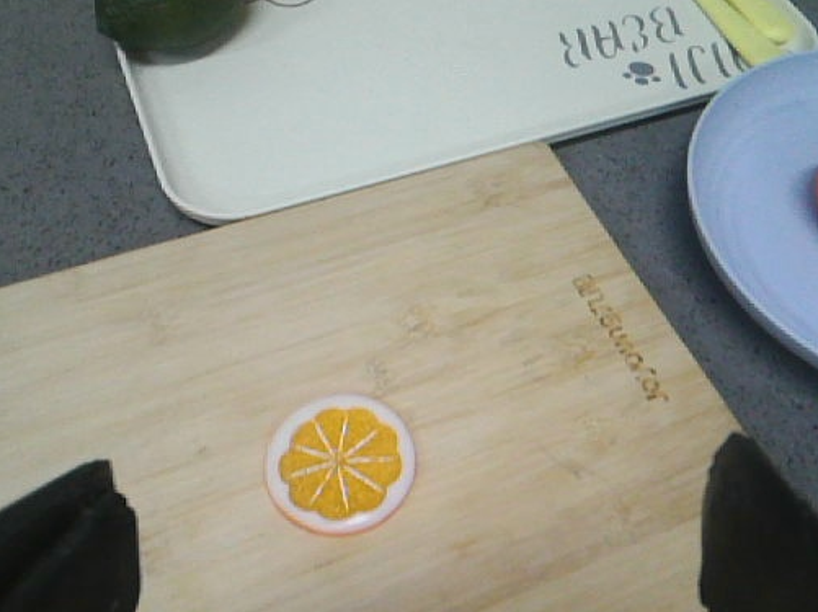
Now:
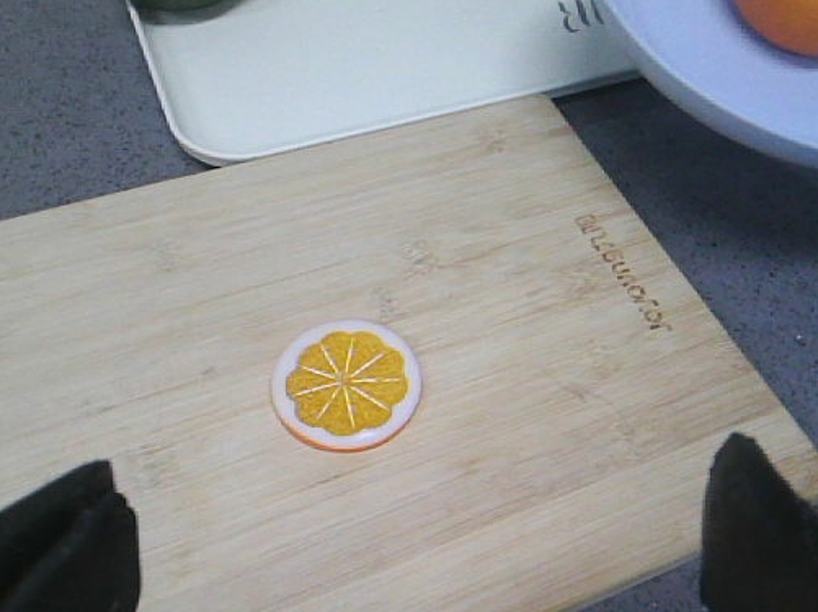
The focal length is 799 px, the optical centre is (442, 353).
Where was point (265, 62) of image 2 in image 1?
[257, 106]
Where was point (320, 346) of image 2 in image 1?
[314, 424]
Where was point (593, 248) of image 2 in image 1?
[590, 313]
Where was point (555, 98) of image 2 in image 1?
[554, 144]
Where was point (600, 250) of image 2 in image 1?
[597, 314]
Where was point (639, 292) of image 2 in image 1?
[636, 360]
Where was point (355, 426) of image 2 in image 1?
[348, 509]
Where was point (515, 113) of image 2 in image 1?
[513, 163]
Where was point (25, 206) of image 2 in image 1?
[15, 268]
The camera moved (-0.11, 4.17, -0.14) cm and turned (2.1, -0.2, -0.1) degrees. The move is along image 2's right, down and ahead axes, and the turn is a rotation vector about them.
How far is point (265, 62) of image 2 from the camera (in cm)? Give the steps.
Match in image 1: (257, 106)
Lens distortion: small
With the camera's turn undone = (257, 106) rotated by (-2.1, 0.2, 0.1) degrees = (262, 138)
Disparity in y = 138 - 62 = 76 px
Pixels from centre = 138 - 353 = -215 px
Depth = (focal length * move down - pixels from centre * move ahead) / disparity = (799 * 4.17 - (-215) * (-0.14)) / 76 = (3331.83 - 30.1) / 76 = 3301.73 / 76 = 43.4 cm
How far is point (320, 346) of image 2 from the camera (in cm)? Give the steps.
Match in image 1: (314, 424)
Lens distortion: small
With the camera's turn undone = (314, 424) rotated by (-2.1, 0.2, 0.1) degrees = (316, 453)
Disparity in y = 453 - 346 = 107 px
Pixels from centre = 453 - 353 = 100 px
Depth = (focal length * move down - pixels from centre * move ahead) / disparity = (799 * 4.17 - 100 * (-0.14)) / 107 = (3331.83 - (-14)) / 107 = 3345.83 / 107 = 31.3 cm
